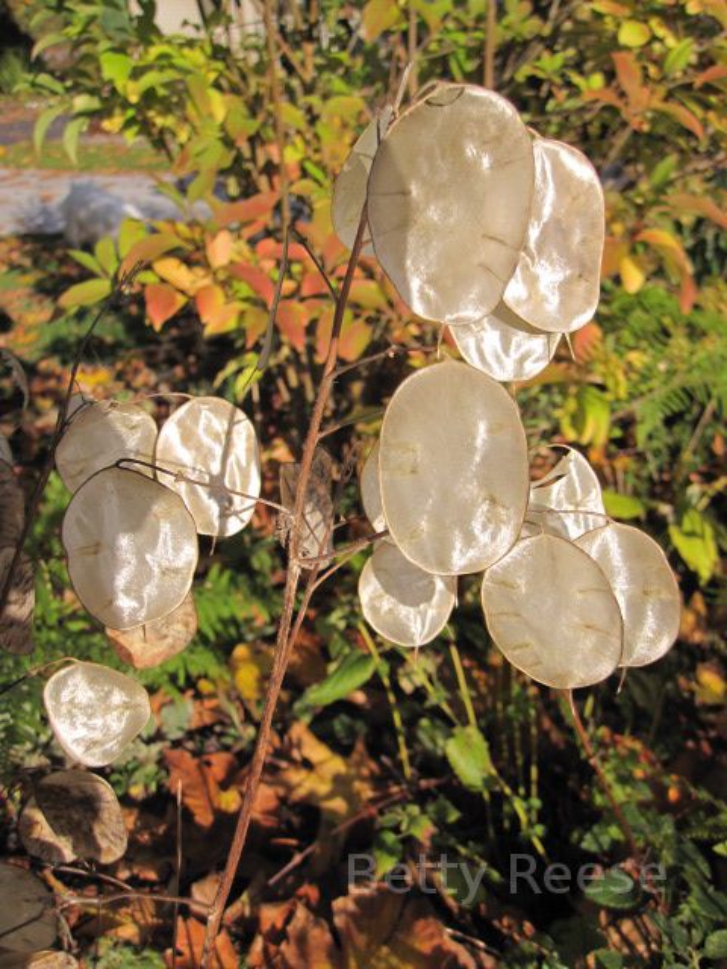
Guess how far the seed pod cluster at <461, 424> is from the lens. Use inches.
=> 8.4 in
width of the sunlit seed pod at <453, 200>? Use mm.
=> 29 mm
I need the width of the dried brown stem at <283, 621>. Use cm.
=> 0.4 cm
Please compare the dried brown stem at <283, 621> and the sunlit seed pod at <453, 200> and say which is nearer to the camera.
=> the sunlit seed pod
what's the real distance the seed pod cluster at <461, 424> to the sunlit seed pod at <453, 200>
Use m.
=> 0.042 m
